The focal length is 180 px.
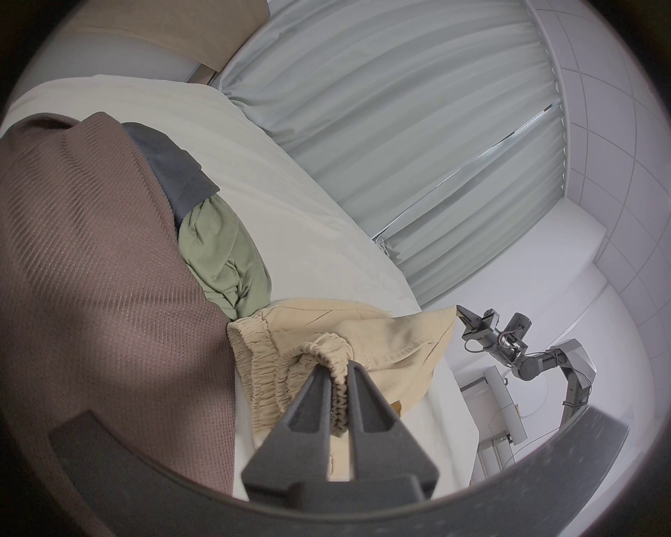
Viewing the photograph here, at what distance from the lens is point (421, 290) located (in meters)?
1.896

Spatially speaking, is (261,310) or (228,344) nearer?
(228,344)

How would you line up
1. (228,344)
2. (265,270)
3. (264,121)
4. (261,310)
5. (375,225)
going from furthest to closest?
(375,225)
(264,121)
(265,270)
(261,310)
(228,344)

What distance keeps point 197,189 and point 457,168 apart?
150.0 centimetres

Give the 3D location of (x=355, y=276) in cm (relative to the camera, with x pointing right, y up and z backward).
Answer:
(5.8, -2.1, -51.1)

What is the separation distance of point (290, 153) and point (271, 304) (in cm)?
101.2

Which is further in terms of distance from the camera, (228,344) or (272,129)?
(272,129)

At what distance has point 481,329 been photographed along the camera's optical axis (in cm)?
35.8

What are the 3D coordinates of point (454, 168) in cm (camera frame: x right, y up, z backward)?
(85.3, 71.3, -104.8)

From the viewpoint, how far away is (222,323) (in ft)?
0.413

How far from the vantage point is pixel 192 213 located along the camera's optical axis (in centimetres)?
13.2

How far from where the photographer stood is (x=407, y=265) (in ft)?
5.533

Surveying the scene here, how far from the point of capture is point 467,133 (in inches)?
34.15

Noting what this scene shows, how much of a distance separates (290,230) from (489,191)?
1692mm

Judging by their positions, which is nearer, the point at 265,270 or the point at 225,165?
the point at 265,270

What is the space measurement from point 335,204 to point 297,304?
0.930m

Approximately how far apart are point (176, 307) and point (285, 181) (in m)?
0.517

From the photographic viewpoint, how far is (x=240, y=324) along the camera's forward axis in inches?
5.16

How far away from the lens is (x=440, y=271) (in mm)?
1742

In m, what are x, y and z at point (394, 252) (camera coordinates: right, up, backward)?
(0.511, 0.135, -1.516)

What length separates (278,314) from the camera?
0.177 m

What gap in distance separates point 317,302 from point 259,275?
11.2 cm

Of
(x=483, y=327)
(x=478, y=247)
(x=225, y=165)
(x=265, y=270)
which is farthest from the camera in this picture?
(x=478, y=247)
